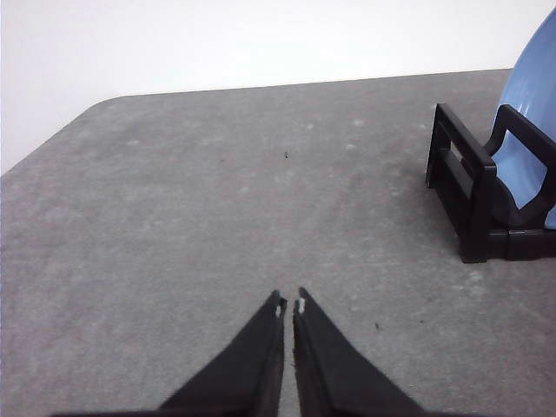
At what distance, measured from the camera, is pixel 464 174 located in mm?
315

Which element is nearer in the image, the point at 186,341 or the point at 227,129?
the point at 186,341

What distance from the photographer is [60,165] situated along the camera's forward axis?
497 mm

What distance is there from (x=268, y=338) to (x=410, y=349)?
172 mm

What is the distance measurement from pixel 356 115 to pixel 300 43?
19.5 cm

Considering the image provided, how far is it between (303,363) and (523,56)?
38.9 centimetres

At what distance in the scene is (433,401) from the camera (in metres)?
0.208

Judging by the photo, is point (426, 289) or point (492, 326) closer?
point (492, 326)

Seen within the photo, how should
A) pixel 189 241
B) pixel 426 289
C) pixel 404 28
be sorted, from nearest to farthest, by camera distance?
pixel 426 289
pixel 189 241
pixel 404 28

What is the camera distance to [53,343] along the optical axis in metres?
0.263

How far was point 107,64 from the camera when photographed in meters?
0.693

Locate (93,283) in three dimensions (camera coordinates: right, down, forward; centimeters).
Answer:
(-15.2, 5.9, 30.8)

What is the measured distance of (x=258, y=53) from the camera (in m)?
0.671

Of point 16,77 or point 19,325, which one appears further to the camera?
point 16,77

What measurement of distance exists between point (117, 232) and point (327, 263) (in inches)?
7.79

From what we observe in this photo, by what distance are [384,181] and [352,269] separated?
135 mm

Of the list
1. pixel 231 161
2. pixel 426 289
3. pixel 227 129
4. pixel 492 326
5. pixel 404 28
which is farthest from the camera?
pixel 404 28

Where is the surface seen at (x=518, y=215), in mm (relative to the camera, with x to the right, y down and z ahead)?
(166, 5, 287)

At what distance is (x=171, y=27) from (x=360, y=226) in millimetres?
514

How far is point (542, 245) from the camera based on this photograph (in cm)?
28.3

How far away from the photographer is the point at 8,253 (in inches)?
13.84

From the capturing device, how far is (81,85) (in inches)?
28.12

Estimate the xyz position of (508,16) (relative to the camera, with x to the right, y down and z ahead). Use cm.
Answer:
(34.5, -30.2, 62.2)
